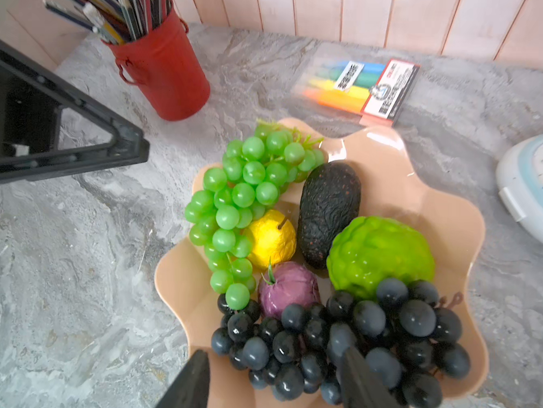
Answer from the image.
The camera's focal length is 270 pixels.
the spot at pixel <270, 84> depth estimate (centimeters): 40.2
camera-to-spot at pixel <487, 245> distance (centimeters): 24.9
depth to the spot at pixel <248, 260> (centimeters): 23.1
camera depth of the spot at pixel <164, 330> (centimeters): 27.7
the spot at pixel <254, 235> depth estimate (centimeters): 23.3
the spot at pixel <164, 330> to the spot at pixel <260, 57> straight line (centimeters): 38.1
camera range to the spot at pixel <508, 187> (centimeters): 24.4
